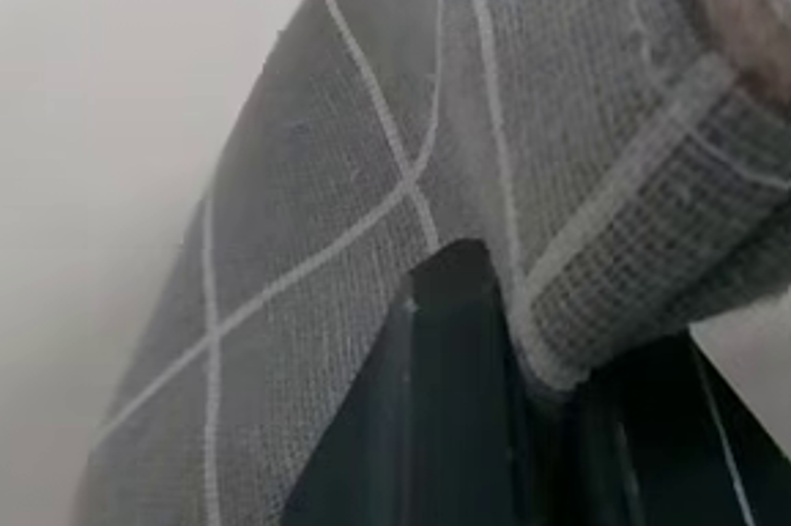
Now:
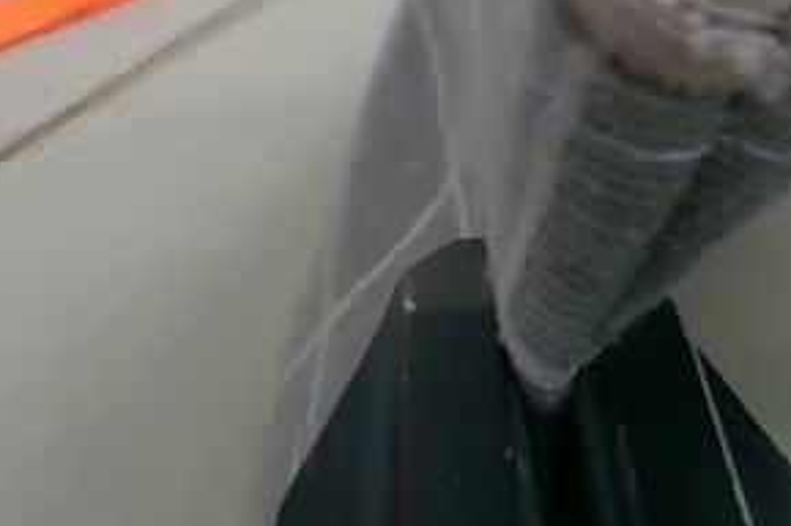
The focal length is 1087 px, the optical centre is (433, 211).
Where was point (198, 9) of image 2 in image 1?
out of view
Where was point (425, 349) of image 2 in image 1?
on the gripper
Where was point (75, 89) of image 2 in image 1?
out of view
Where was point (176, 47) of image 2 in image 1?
out of view
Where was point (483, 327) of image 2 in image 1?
on the gripper
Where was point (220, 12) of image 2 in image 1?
out of view
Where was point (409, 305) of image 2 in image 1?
on the gripper
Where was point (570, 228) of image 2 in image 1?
on the gripper
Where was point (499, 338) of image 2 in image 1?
on the gripper
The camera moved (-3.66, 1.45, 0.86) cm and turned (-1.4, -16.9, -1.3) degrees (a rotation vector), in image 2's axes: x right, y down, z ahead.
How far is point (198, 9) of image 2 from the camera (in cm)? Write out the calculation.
Match in image 1: out of view, so can't triangulate
Depth by eye ~ 27.0 cm
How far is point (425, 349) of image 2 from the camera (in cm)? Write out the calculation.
Match in image 1: it moves with the camera, so can't triangulate
Depth by eye ~ 6.8 cm
